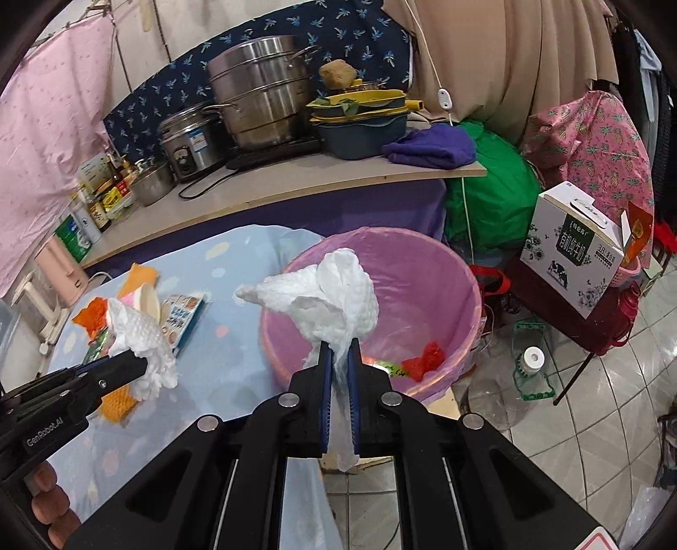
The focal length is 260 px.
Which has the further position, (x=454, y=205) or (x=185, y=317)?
(x=454, y=205)

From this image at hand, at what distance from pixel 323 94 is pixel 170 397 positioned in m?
0.88

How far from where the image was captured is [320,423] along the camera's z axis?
7.1 centimetres

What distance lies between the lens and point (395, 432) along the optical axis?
2.71 inches

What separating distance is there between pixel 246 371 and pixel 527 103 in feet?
3.64

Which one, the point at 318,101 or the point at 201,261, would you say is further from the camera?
the point at 318,101

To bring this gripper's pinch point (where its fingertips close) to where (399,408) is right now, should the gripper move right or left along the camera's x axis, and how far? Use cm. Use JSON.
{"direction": "right", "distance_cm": 1.7}

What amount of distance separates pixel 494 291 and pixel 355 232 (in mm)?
507

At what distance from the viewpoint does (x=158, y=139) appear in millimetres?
877

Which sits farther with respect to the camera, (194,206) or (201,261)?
(194,206)

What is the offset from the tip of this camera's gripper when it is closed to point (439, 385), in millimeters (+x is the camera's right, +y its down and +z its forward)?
(86, 53, 78)

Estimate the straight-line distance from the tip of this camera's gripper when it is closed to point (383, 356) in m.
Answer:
0.31

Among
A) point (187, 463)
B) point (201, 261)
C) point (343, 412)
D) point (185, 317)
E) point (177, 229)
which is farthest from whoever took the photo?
point (177, 229)

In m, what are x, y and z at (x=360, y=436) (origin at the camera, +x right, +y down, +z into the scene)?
(0.006, 0.045, 0.067)

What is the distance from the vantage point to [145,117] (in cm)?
76.3

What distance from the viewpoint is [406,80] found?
0.65 meters

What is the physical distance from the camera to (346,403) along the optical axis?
0.11 meters

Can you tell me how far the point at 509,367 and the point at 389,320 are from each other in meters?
0.37

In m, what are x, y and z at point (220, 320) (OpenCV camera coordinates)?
(-0.163, 0.049, 0.330)

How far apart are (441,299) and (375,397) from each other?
287 mm

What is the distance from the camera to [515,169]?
57.0cm

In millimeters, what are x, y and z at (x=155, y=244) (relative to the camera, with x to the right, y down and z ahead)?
(-492, -105, 569)

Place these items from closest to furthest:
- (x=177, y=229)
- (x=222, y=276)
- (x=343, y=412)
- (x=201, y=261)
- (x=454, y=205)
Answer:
(x=343, y=412) < (x=222, y=276) < (x=201, y=261) < (x=177, y=229) < (x=454, y=205)

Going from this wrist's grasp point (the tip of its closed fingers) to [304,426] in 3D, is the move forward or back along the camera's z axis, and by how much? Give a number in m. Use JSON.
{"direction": "back", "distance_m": 0.060}

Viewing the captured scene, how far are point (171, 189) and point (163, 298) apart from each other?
636 millimetres

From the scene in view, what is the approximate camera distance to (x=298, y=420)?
72 millimetres

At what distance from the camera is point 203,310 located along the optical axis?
344 mm
